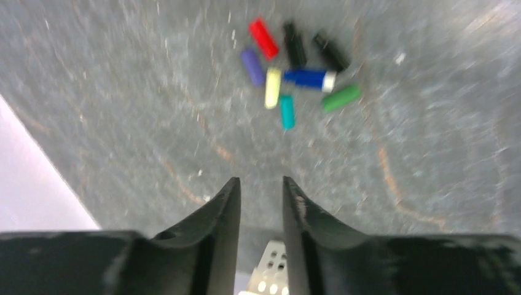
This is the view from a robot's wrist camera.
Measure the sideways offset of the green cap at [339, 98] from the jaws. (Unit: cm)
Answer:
That's 6 cm to the right.
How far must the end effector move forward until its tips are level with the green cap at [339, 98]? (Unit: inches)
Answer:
About 3 in, forward only.
